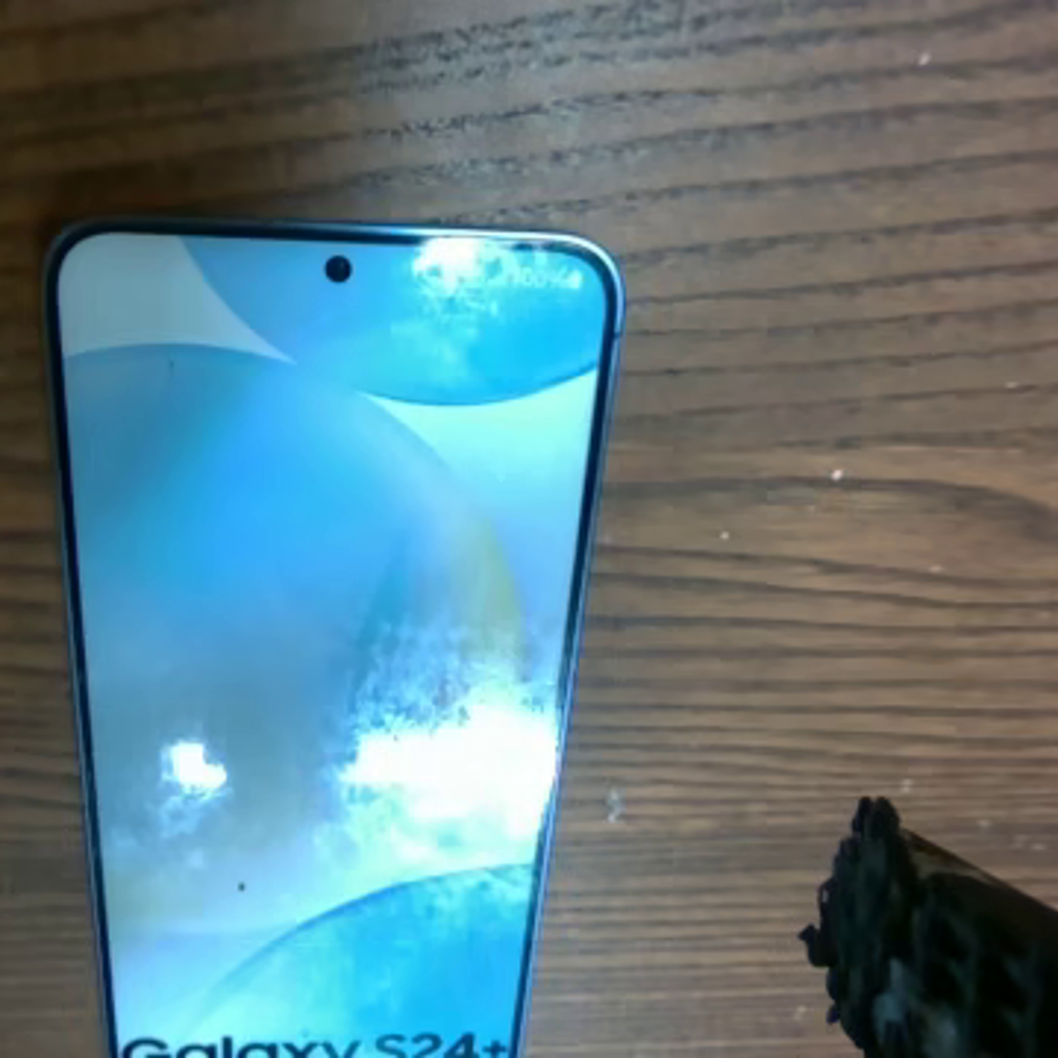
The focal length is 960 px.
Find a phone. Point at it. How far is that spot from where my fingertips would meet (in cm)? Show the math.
Where the fingertips would meet: at (384, 868), depth ≈ 9.5 cm
Phone: at (336, 380), depth ≈ 12.8 cm
Ahead = object depth − fingertip depth = 12.8 − 9.5 = 3.3 cm
Right of the fingertips ≈ -0.7 cm
Down from the fingertips ≈ -5.4 cm
Distance = √(ahead² + right² + down²) = √(3.3² + (-0.7)² + (-5.4)²) = 6.4 cm
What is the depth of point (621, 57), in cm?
12.4
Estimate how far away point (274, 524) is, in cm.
13.5
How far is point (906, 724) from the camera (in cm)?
16.7
